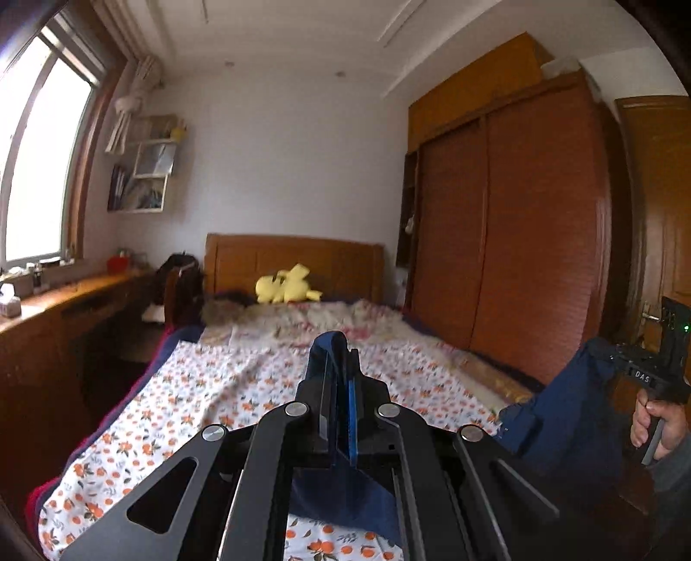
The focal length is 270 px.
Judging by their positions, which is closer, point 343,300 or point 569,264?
point 569,264

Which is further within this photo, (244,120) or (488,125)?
(244,120)

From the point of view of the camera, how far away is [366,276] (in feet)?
7.368

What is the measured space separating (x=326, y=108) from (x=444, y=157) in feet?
3.858

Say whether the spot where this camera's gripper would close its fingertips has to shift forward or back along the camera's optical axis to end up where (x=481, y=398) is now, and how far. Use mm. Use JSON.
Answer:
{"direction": "forward", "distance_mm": 678}

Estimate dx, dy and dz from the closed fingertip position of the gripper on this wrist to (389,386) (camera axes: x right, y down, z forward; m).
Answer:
(0.173, 0.332, 0.828)

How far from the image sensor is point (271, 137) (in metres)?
1.923

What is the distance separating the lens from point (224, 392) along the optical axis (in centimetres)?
76.3

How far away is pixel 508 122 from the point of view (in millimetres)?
972

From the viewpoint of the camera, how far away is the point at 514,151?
98.4cm

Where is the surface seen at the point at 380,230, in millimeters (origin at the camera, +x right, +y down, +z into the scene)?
(324, -535, 2327)

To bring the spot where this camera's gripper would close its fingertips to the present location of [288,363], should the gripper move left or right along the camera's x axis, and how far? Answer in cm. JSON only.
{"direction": "left", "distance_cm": 23.6}

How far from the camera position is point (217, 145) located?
1.799 meters

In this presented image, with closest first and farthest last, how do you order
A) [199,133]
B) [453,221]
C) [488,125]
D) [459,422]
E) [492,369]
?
[459,422], [492,369], [488,125], [453,221], [199,133]

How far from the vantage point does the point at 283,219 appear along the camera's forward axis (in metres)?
2.080

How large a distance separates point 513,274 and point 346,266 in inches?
53.96

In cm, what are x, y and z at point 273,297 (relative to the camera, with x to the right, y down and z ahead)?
(-49.9, 5.3, 183.3)

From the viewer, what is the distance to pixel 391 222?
7.694 feet

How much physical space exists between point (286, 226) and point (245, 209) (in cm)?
37.2

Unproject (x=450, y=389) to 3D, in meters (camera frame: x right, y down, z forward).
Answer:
(0.405, 0.376, 0.906)

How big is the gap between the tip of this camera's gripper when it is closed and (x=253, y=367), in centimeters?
97.7

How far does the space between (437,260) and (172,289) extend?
5.293 ft

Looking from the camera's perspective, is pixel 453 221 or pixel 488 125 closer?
pixel 488 125

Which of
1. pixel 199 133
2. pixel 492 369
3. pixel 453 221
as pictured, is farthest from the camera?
pixel 199 133

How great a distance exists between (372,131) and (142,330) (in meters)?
2.425

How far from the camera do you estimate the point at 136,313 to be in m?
1.377

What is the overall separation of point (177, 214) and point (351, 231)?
4.936 ft
